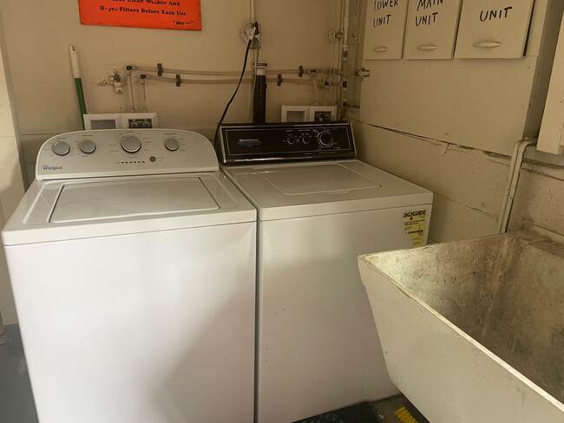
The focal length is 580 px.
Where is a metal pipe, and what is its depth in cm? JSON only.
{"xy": [229, 72], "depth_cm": 298.1}
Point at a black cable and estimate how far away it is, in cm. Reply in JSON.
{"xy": [236, 89], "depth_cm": 301.3}
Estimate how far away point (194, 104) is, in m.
2.972
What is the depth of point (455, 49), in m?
2.263
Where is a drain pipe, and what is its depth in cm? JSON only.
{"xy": [512, 184], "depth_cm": 209.2}
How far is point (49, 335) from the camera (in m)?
2.043
